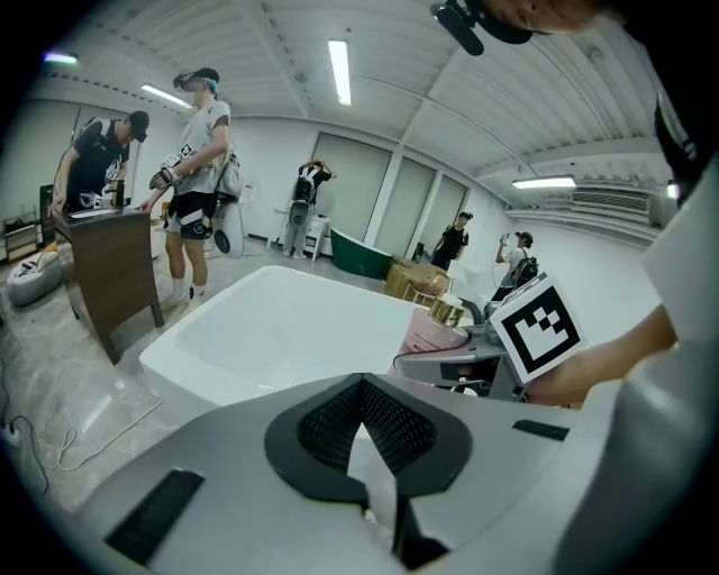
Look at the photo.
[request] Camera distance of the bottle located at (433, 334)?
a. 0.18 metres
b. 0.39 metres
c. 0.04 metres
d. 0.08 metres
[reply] a. 0.18 metres
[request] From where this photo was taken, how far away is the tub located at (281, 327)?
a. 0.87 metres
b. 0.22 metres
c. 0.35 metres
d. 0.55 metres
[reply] a. 0.87 metres
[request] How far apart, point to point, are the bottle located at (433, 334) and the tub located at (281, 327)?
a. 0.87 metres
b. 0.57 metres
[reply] a. 0.87 metres
